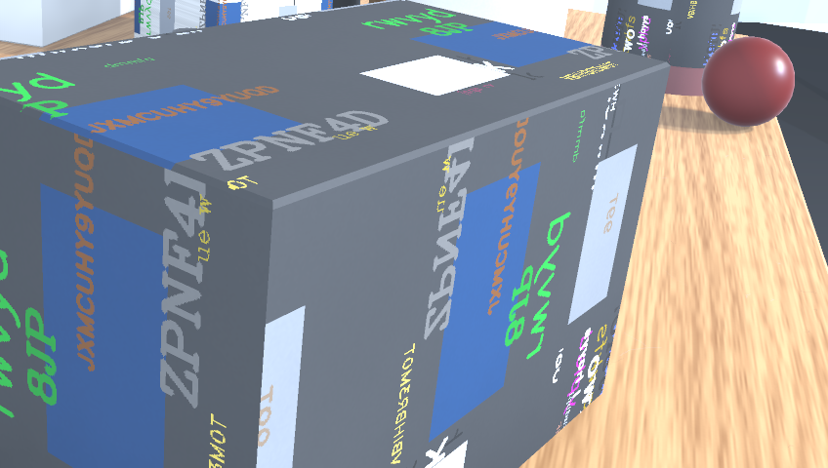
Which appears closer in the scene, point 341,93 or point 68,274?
point 68,274

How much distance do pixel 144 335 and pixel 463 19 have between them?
126 mm

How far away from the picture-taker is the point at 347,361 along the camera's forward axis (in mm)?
152

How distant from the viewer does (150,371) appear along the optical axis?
14.8 centimetres

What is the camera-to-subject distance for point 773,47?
1.610 ft

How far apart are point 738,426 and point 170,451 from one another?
0.153 meters

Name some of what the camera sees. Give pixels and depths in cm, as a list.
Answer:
- ball (748, 81): 48.5 cm

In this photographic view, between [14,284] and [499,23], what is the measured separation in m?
0.129

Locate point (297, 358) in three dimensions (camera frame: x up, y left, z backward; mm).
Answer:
(-17, 16, -141)

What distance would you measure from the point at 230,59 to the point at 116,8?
41.9 cm

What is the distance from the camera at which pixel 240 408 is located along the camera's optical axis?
0.456 feet

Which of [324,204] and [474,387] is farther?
[474,387]

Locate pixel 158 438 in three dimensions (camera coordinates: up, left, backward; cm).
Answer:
(-2.9, 3.7, -15.1)

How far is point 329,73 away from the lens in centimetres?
18.5

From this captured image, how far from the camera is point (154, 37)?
0.195m

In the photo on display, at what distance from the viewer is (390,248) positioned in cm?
15.2

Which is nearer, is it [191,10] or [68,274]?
[68,274]

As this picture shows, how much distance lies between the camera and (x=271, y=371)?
0.448 feet
